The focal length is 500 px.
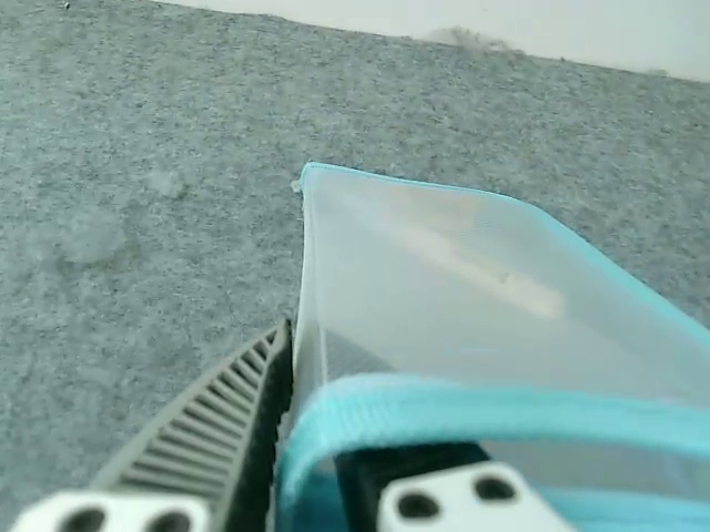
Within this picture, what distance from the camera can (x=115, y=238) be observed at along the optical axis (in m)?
0.230

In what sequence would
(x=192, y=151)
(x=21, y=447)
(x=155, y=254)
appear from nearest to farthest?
(x=21, y=447), (x=155, y=254), (x=192, y=151)

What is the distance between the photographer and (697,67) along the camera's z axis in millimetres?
341

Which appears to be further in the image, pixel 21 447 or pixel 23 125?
pixel 23 125

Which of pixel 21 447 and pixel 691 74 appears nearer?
pixel 21 447

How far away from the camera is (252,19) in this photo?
0.341 meters

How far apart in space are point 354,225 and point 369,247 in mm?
15

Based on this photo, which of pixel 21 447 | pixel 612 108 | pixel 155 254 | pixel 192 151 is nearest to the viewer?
pixel 21 447

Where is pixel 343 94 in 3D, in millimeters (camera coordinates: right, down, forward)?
(-6, -106, 303)

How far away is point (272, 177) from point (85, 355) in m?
0.120

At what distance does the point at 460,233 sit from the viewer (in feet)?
0.781

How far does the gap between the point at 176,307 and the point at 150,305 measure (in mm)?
11

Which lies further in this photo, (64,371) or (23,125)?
(23,125)

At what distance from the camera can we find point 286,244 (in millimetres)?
236

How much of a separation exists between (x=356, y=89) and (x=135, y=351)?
0.200m

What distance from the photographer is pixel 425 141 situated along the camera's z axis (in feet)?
0.936

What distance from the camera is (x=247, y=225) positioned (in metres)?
0.240

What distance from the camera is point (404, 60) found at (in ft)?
1.080

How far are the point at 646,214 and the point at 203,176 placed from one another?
0.762 ft

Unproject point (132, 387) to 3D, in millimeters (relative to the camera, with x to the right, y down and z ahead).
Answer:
(-84, 45, 192)

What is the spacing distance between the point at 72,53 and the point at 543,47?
11.90 inches

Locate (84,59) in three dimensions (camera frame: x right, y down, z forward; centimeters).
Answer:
(-16.2, -12.7, 30.3)

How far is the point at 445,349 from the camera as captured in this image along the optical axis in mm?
199
